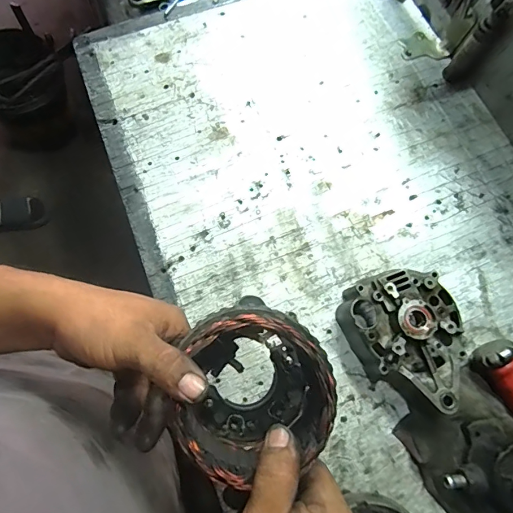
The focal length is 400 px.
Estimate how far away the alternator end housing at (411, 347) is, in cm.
49.1
